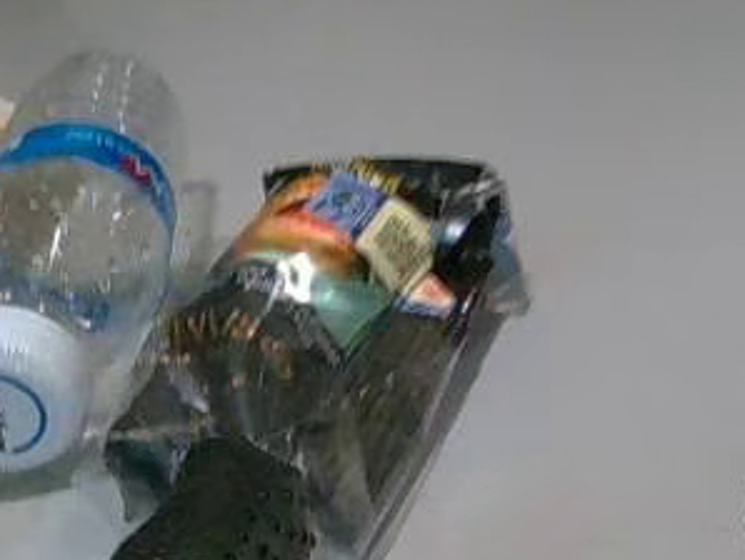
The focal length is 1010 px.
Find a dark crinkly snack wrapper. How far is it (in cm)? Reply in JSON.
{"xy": [333, 338], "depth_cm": 19.4}
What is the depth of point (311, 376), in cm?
18.8
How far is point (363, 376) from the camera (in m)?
0.191
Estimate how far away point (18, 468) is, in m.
0.203
